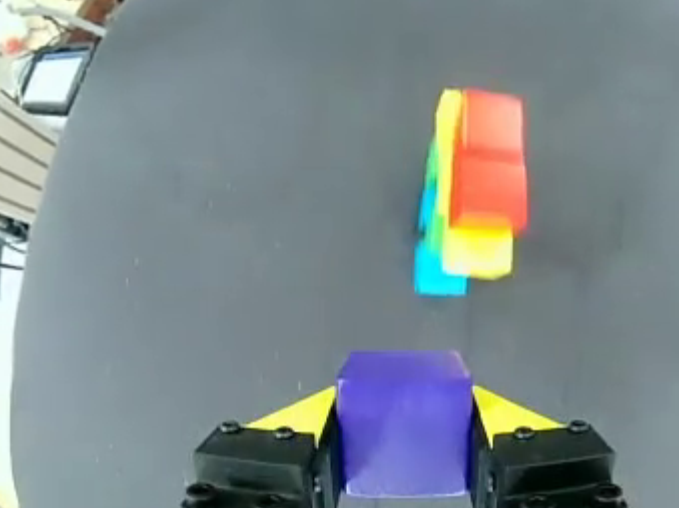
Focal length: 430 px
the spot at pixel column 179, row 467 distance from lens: 27.7 cm
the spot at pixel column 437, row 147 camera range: 24.5 cm
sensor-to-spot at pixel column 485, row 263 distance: 20.0 cm
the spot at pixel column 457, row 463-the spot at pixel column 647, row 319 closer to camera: the spot at pixel column 457, row 463
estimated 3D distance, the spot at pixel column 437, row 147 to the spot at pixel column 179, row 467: 29.3 cm
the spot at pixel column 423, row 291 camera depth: 27.9 cm
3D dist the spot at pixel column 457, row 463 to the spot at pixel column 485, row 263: 13.3 cm
